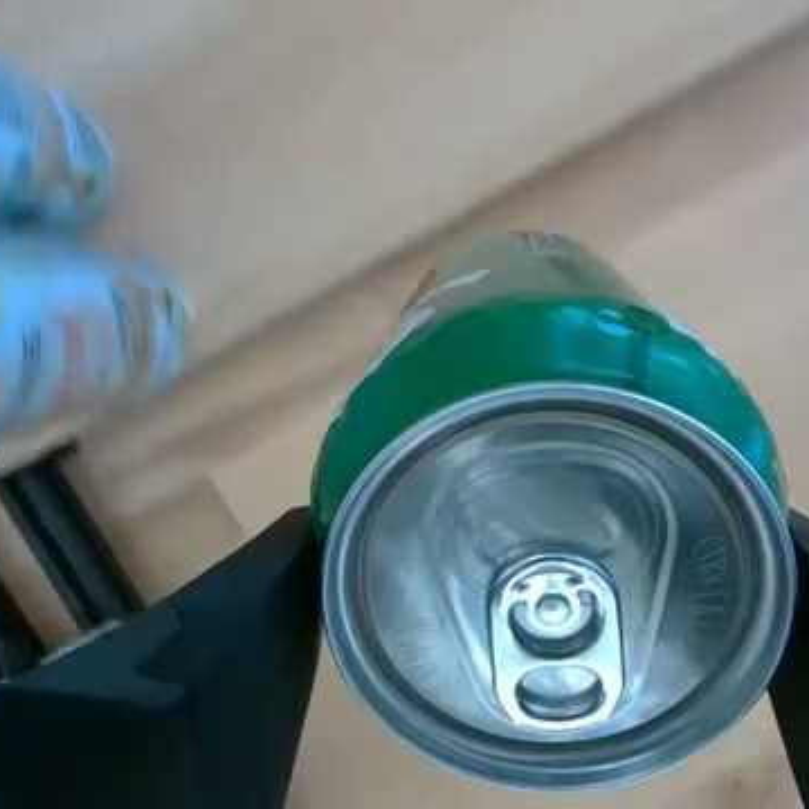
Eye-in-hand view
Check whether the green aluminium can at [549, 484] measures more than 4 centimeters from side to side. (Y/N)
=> Y.
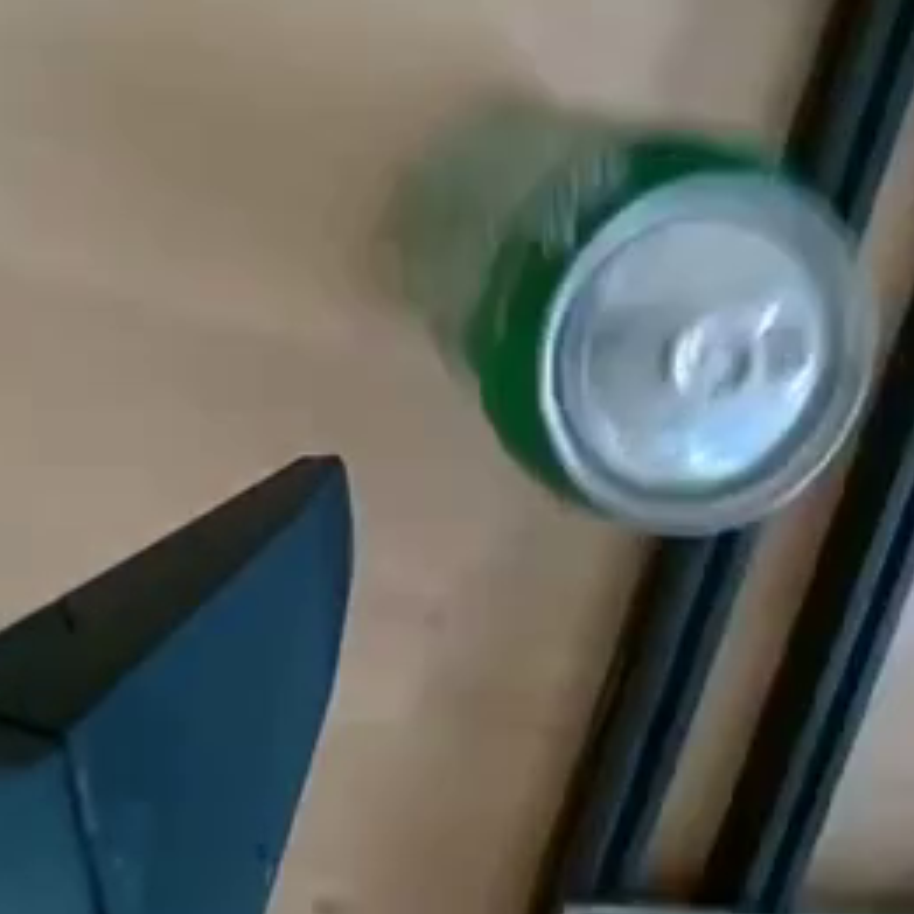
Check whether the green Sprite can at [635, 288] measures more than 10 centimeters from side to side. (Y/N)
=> N.
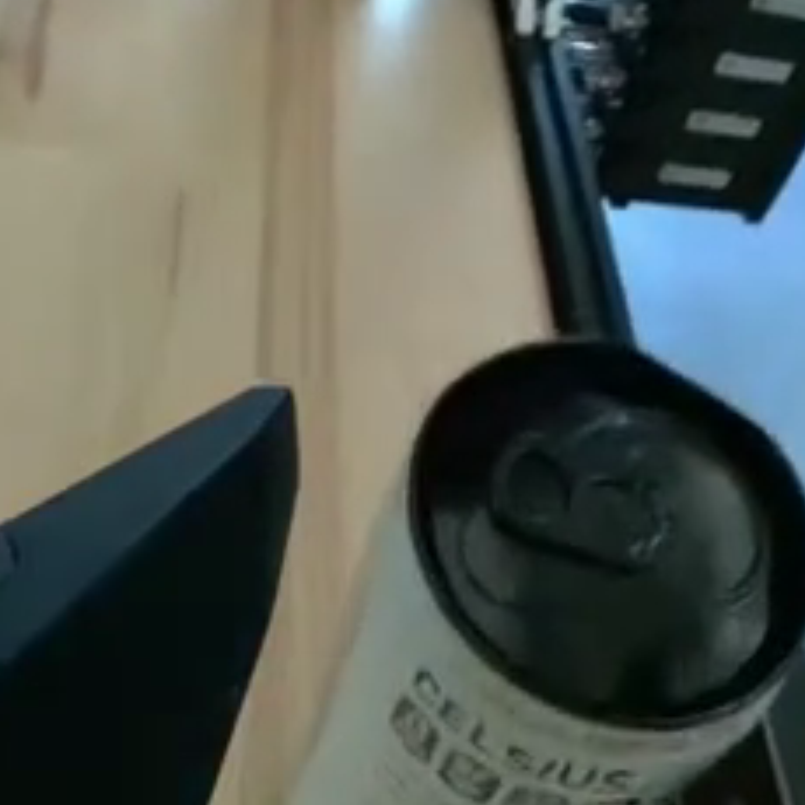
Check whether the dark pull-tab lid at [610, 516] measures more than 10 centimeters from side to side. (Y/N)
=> N.
